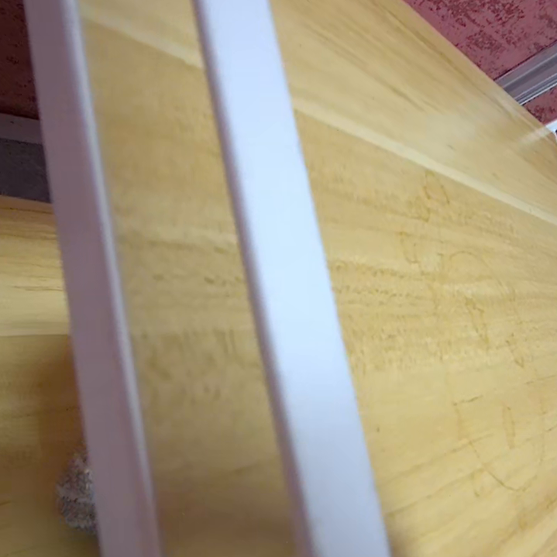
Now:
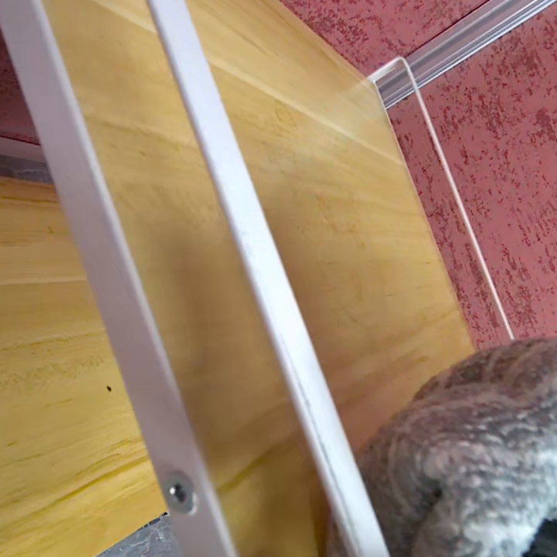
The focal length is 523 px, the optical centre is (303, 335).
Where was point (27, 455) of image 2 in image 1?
hidden
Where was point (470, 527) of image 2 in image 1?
moved
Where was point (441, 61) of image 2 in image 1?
out of view
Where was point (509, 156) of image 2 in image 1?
out of view
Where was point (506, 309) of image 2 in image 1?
out of view
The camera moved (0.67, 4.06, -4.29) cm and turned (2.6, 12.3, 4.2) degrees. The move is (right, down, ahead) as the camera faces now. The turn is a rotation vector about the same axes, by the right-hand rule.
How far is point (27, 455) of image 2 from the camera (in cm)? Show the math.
Same point in image 1: hidden, so can't triangulate
Depth ≈ 24.9 cm
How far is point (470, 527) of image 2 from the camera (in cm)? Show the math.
Same point in image 1: it moved, so can't triangulate
Depth ≈ 9.5 cm
